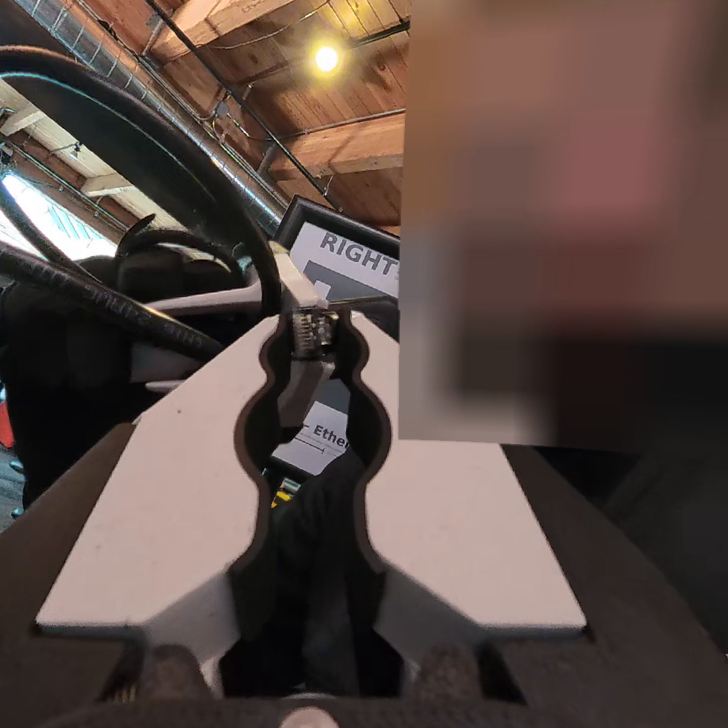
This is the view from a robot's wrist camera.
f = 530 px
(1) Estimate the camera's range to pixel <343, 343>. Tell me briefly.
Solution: Maybe 12.4 cm.
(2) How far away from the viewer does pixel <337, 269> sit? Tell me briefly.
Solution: I'd say 63.5 cm.
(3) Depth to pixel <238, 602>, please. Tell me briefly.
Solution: It's 6.8 cm away.
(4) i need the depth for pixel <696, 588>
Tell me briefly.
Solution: About 26.1 cm from the camera.
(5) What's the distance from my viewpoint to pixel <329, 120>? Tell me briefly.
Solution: About 416.9 cm from the camera.
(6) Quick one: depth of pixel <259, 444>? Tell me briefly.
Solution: It's about 10.3 cm away.
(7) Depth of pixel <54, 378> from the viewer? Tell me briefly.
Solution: Close to 20.8 cm.
